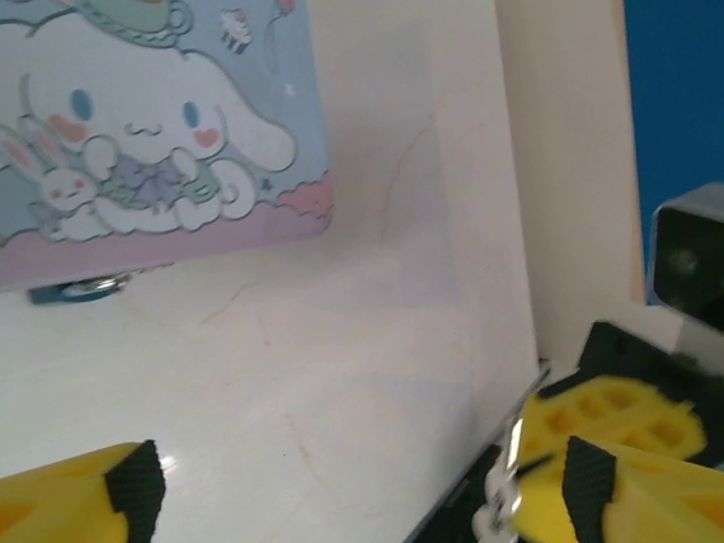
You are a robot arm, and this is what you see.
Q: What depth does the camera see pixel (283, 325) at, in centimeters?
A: 29.2 cm.
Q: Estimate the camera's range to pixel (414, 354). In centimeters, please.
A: 41.0 cm.
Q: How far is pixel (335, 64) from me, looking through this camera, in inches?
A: 13.5 in.
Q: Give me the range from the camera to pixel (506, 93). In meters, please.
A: 0.641 m.
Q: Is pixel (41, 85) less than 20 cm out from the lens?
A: Yes.
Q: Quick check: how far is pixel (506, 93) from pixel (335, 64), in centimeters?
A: 36.9 cm.
